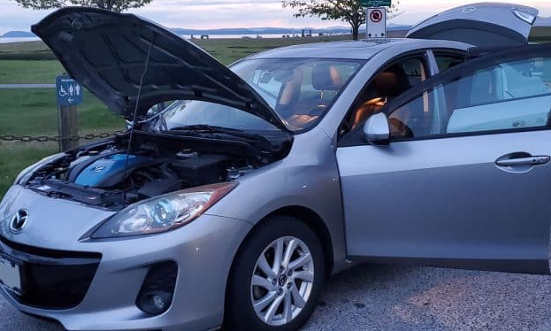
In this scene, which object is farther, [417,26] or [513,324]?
[417,26]

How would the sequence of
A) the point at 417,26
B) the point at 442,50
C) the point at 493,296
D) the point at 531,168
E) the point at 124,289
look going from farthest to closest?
the point at 417,26 → the point at 442,50 → the point at 493,296 → the point at 531,168 → the point at 124,289

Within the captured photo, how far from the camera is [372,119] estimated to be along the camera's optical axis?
3.61 metres

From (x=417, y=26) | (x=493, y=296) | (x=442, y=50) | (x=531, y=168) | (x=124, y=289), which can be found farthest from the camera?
(x=417, y=26)

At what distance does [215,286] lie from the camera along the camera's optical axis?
305 cm

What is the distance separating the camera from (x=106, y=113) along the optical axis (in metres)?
12.5

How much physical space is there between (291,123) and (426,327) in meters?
1.51

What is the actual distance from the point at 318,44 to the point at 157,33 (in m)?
2.17

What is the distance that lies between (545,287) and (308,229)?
185cm

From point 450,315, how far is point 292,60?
213 centimetres

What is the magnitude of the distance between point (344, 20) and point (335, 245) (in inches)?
486

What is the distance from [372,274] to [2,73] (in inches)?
845

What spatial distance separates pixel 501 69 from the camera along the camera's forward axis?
149 inches

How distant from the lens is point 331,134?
3.74m

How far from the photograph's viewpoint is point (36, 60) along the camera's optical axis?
28.5 m

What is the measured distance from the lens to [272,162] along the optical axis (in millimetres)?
3455

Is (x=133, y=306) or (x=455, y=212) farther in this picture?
(x=455, y=212)

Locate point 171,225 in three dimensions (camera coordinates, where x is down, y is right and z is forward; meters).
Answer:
(0.29, -0.51, 3.00)

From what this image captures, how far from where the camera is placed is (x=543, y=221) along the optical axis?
346 centimetres

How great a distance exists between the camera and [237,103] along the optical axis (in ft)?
11.8

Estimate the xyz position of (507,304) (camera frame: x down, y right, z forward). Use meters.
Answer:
(0.89, 1.48, 3.93)

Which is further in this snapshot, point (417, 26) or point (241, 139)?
point (417, 26)

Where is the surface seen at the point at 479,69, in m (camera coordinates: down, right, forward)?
(-0.59, 1.25, 3.77)
